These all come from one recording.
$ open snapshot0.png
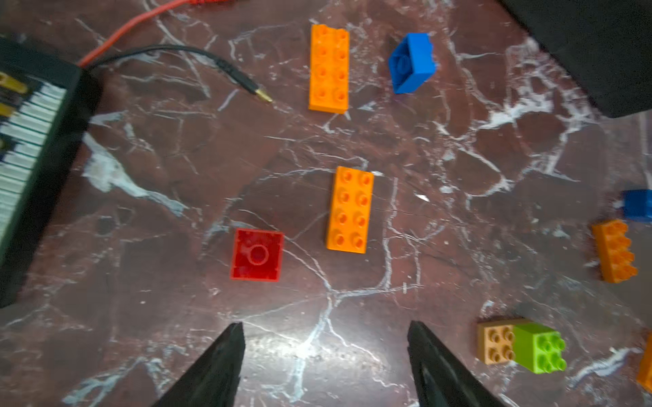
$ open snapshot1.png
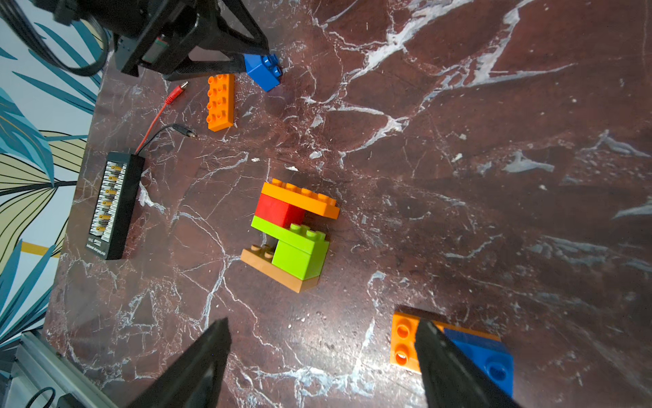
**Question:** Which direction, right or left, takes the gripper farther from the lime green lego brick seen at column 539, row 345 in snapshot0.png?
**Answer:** left

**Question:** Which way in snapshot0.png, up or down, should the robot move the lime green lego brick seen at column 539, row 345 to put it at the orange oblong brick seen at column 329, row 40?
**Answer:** up

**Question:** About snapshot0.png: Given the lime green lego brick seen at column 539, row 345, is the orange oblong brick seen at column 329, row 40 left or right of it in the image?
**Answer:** left

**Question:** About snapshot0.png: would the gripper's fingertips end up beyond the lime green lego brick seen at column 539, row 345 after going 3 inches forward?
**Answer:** yes

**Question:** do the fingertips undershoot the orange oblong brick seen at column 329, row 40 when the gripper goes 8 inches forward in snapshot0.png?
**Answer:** no

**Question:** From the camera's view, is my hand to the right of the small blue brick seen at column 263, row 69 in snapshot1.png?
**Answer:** yes

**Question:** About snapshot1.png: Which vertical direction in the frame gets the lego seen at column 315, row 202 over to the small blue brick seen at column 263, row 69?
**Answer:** up

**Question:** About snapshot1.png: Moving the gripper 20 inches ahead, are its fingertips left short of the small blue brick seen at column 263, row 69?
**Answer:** no

